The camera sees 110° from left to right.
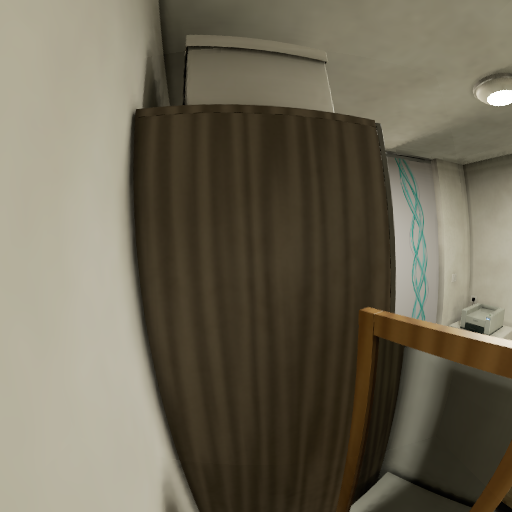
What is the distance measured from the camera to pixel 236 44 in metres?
0.501

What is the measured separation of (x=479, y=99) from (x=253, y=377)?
1.644m

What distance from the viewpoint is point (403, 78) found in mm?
923

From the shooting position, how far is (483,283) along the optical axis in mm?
2184

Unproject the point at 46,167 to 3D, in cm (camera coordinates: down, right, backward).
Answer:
(-6.1, -14.4, -13.6)

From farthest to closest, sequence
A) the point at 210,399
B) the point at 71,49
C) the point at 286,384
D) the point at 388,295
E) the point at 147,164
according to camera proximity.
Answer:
the point at 388,295, the point at 286,384, the point at 210,399, the point at 147,164, the point at 71,49

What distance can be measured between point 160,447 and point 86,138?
0.452 meters

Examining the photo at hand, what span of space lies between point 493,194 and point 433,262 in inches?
41.19

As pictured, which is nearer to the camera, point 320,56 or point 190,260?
point 190,260

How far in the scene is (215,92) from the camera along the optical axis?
504 mm

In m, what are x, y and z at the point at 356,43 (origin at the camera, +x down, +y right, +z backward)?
(-0.800, 0.378, -0.727)

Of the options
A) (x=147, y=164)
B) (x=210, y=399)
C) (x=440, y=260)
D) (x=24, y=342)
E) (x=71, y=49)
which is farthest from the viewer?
(x=440, y=260)

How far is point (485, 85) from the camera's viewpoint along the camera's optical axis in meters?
0.745

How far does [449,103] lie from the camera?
1.065m

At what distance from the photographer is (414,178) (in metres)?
2.185

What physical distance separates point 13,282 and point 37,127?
10.0cm

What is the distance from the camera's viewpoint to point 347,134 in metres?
0.486

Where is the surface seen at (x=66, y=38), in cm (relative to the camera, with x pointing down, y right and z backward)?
(-17.3, -15.0, -12.1)

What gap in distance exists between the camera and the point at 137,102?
422 millimetres

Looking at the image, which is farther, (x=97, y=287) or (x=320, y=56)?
(x=320, y=56)

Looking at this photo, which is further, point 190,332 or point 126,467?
point 190,332

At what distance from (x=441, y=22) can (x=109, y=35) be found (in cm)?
101.6

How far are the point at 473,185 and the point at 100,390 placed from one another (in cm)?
338.1
